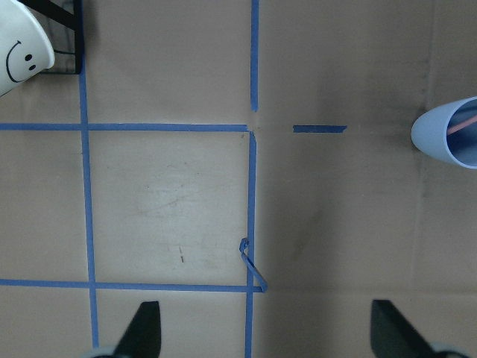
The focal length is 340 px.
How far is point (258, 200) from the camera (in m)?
0.50
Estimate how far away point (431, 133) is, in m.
0.40
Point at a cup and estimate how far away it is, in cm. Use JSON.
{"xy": [441, 122], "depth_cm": 37.9}
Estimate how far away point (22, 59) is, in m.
0.37
